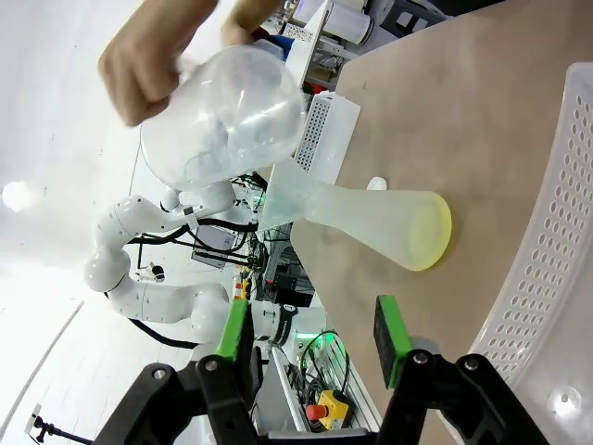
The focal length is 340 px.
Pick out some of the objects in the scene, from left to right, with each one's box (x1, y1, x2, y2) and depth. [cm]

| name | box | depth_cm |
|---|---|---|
| white perforated plastic basket | [295, 92, 360, 184] | 73.8 |
| red emergency stop button | [306, 404, 328, 421] | 69.6 |
| white perforated plastic basket | [472, 63, 593, 444] | 22.0 |

